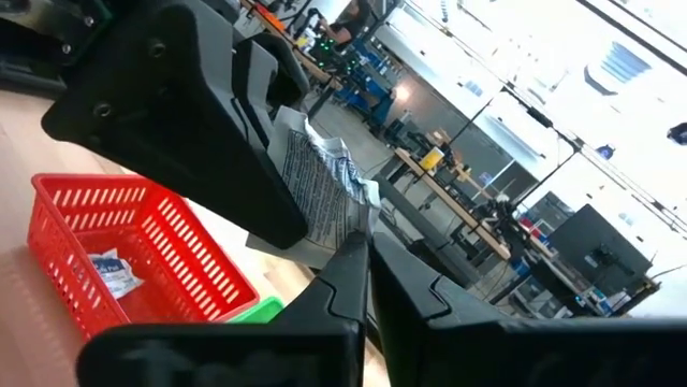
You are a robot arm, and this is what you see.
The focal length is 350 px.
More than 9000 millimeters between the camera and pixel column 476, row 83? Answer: no
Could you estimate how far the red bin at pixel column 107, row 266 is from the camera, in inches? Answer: 11.0 inches
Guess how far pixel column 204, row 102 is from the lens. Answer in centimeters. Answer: 12.0 centimeters
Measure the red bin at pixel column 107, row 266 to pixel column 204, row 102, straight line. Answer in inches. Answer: 9.2 inches
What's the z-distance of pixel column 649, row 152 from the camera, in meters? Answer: 3.395 meters
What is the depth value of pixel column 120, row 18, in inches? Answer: 4.7 inches
